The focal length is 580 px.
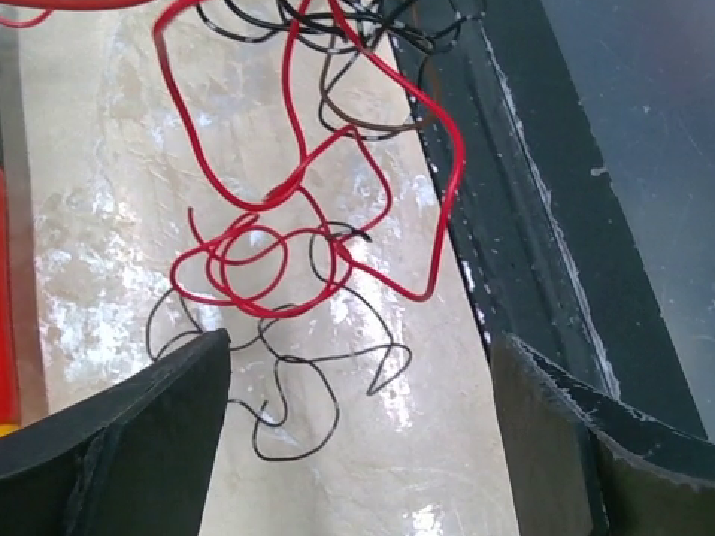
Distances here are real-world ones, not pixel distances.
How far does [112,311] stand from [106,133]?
0.330 feet

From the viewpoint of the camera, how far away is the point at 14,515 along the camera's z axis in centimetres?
6.6

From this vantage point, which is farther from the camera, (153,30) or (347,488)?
(153,30)

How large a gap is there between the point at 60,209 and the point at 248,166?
10.0 cm

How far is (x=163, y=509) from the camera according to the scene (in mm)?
108

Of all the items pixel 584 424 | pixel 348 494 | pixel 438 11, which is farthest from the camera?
pixel 438 11

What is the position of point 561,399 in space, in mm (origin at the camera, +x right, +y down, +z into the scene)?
(36, 23, 100)

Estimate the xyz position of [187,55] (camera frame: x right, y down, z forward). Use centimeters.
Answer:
(-10.1, -12.6, 34.7)

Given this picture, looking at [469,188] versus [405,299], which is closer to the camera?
[405,299]

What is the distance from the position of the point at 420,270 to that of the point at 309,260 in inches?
2.45

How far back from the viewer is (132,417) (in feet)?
0.315

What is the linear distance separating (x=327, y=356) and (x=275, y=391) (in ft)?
0.105

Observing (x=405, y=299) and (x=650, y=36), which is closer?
(x=405, y=299)

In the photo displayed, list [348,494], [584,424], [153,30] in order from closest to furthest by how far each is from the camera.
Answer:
[584,424] < [348,494] < [153,30]

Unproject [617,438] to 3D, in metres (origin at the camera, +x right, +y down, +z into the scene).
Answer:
(0.038, 0.025, 0.082)

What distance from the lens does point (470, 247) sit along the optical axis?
0.334 metres

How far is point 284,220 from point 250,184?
1.12 inches

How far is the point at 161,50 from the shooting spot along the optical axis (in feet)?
1.113

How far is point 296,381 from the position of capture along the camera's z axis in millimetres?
302

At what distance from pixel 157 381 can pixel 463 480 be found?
22.6cm

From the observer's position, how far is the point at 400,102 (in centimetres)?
35.9

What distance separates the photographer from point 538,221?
34.2cm

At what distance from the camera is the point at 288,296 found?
31.5 centimetres
